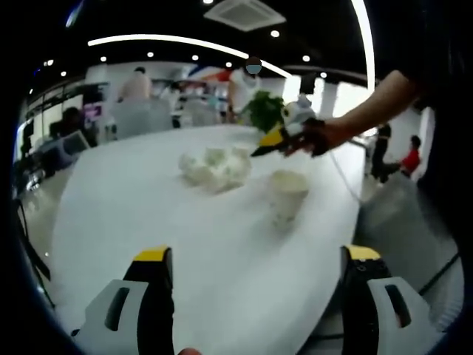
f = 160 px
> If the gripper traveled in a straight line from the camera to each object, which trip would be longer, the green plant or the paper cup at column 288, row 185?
the green plant
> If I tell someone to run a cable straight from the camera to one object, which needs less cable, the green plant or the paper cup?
the paper cup
